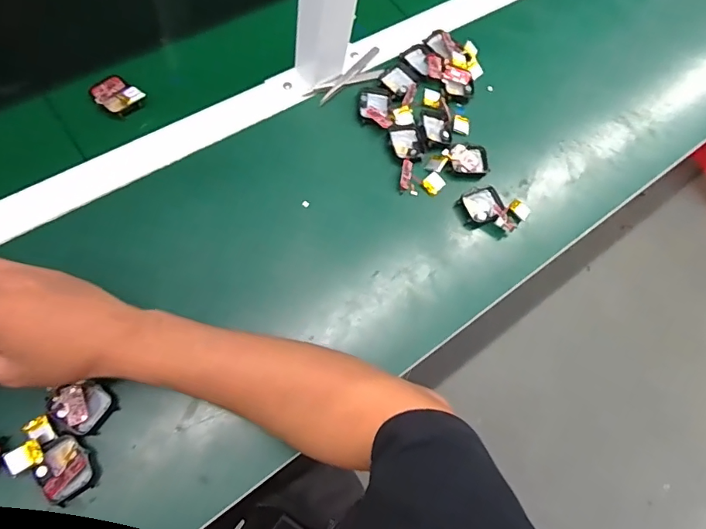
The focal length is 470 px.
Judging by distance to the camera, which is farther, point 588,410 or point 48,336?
point 588,410

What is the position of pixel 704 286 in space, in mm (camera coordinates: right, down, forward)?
(984, 62, 1306)

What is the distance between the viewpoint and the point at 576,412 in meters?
1.21

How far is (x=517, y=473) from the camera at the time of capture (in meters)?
1.18

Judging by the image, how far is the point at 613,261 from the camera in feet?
4.31

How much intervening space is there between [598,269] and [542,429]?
466 mm

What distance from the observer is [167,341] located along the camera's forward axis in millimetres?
338

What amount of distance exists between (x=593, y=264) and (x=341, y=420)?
118.9 centimetres

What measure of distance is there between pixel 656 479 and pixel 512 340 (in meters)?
0.47

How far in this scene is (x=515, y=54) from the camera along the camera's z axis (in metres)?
0.58

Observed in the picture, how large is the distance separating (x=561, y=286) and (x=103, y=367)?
1187 mm

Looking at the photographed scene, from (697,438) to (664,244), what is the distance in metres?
0.53

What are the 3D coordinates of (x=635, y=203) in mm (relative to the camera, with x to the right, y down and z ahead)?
(824, -177, 1360)

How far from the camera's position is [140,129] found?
1.612 feet

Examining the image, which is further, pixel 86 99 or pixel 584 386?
pixel 584 386

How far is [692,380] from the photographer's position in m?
1.18

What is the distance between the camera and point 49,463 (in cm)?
35.3

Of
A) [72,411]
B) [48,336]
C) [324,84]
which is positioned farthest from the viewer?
[324,84]

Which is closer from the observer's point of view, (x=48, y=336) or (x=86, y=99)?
(x=48, y=336)

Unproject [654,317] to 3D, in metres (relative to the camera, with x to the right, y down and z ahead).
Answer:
(0.800, 0.141, 1.237)

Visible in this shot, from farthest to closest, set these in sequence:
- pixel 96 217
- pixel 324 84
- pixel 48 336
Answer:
pixel 324 84 → pixel 96 217 → pixel 48 336

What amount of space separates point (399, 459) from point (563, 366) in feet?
3.43

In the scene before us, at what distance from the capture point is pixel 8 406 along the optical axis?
0.37m
